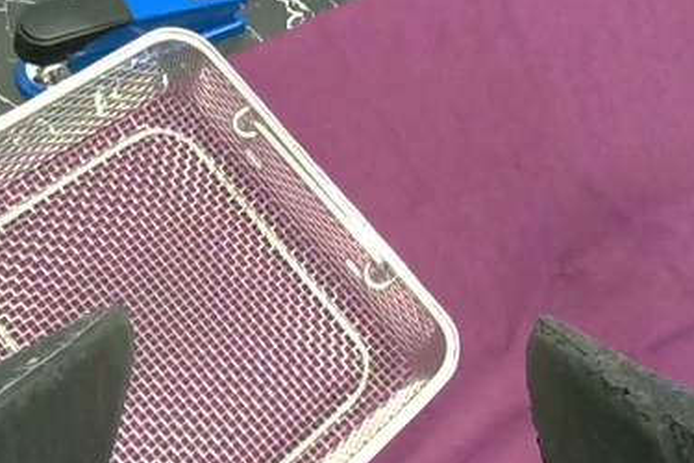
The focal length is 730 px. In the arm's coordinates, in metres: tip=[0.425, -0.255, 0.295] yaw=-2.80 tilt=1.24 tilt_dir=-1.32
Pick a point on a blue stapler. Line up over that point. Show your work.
Blue stapler: pixel (63, 36)
Spot straight below the gripper: (197, 440)
Offset right in the image ≈ -0.093 m
Offset up in the image ≈ 0.209 m
Image right, in the arm's axes = (cos(yaw), sin(yaw)) = (cos(-2.80), sin(-2.80)) = (-0.942, -0.335)
Image up, in the arm's axes = (-sin(yaw), cos(yaw)) = (0.335, -0.942)
Move = offset right × image right + offset up × image up = -0.093 × (-0.942, -0.335) + 0.209 × (0.335, -0.942) = (0.158, -0.166) m
New position = tip + move = (0.425, -0.255) + (0.158, -0.166) = (0.583, -0.421) m
Distance to move = √(0.158² + (-0.166)²) = 0.229 m
Lined up before the move (within 0.02 m)? 0.229 ≥ 0.02, so no
